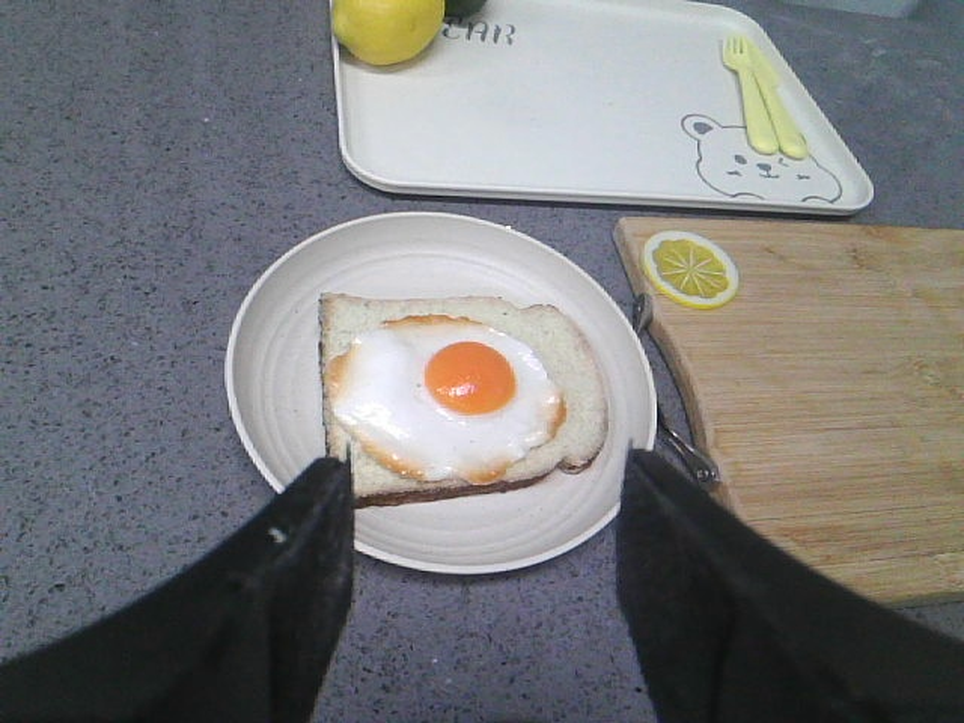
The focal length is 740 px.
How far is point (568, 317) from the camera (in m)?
0.39
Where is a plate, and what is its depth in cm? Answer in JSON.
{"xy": [286, 375], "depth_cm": 34.3}
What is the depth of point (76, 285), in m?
0.35
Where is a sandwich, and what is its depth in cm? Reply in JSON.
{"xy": [460, 395], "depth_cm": 33.0}
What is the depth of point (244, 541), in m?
0.09
